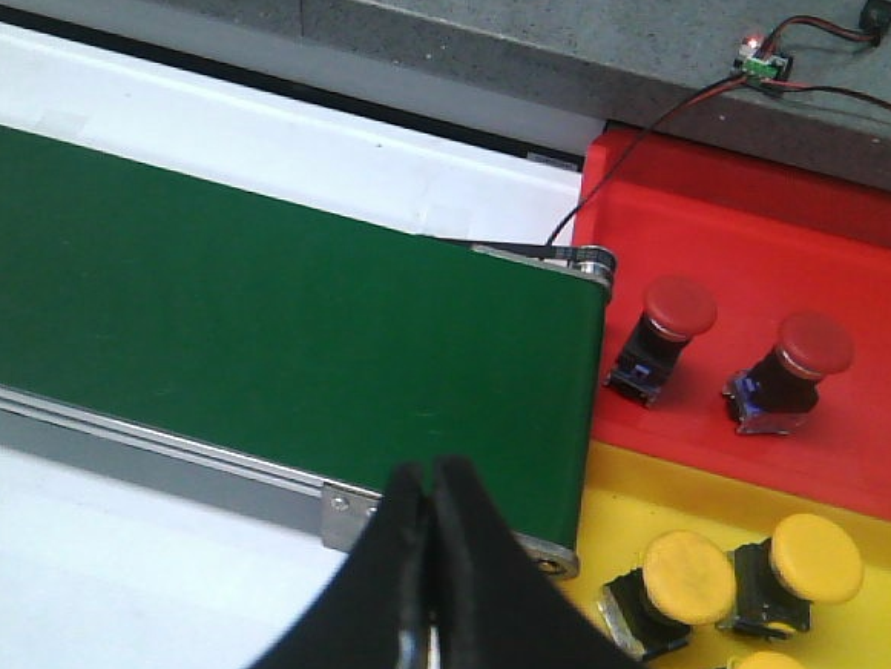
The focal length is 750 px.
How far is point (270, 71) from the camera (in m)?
0.568
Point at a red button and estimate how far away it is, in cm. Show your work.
Pixel: (681, 307)
Opposite edges: (646, 289), (713, 322)
Span in the image = √((713 − 646)² + (322 − 289)²) = 75 px
Actual span ≈ 3.7 cm
Depth = focal length × actual span ÷ span in the image = 750 × 3.7 ÷ 75 = 37.0 cm
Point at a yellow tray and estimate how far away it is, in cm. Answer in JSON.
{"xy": [859, 649], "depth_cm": 37.2}
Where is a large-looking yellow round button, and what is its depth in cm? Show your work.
Pixel: (689, 576)
Opposite edges: (689, 531), (689, 623)
Span in the image = 623 − 531 = 92 px
Actual span ≈ 3.6 cm
Depth = focal length × actual span ÷ span in the image = 750 × 3.6 ÷ 92 = 29.3 cm
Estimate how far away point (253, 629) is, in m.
0.350
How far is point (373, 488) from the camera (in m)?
0.322
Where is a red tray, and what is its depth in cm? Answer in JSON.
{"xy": [689, 209], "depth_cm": 54.2}
